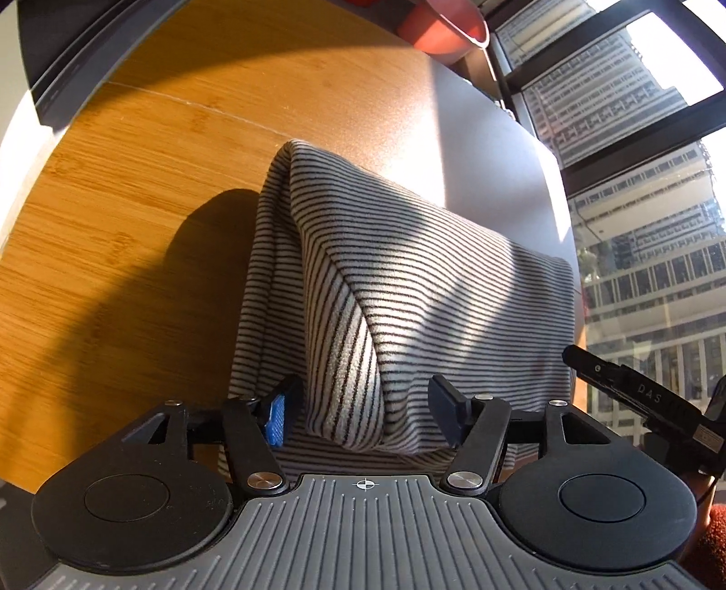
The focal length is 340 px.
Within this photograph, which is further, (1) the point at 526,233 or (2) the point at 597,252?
(2) the point at 597,252

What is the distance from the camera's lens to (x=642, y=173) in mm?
741

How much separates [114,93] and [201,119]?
0.252 ft

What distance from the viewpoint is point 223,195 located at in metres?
0.191

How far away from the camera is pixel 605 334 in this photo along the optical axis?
0.841 meters

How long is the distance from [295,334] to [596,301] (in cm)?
105.5

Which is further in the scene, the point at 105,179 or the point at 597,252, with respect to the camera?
the point at 597,252

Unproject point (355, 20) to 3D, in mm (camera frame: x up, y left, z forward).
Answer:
(344, 12, 315)

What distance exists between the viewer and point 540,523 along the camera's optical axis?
0.150 ft

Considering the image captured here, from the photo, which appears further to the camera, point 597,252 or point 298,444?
point 597,252

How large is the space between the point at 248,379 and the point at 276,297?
0.039 m

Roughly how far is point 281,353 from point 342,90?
246 mm

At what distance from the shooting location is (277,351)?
146mm

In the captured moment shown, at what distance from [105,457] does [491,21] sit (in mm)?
2336

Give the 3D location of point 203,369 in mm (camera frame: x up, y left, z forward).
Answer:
(-37, 86, 165)

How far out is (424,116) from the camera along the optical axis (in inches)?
12.64

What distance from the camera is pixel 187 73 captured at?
19.1cm

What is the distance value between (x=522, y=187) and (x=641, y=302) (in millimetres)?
705

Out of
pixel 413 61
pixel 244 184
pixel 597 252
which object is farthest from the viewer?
pixel 597 252

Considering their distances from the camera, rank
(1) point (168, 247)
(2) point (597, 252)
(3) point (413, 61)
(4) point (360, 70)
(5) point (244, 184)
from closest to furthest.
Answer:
(1) point (168, 247)
(5) point (244, 184)
(4) point (360, 70)
(3) point (413, 61)
(2) point (597, 252)

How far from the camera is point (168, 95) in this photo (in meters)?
0.181

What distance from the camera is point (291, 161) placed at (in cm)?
14.8

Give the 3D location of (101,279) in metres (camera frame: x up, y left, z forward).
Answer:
(0.011, 0.142, 0.143)
